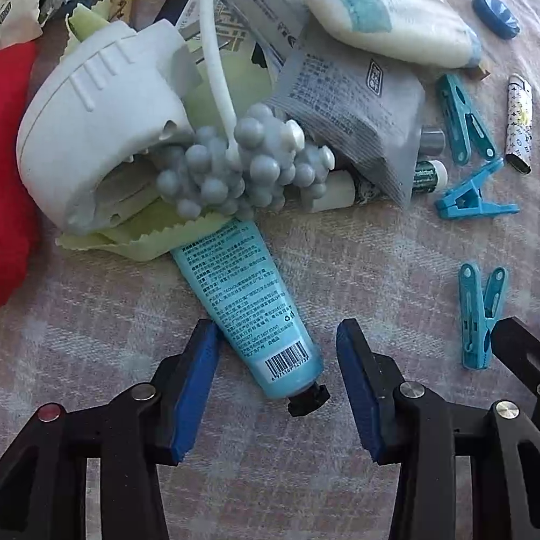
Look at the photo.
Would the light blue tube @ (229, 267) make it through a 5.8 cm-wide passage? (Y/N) Y.
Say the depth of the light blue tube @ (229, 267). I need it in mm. 117 mm.
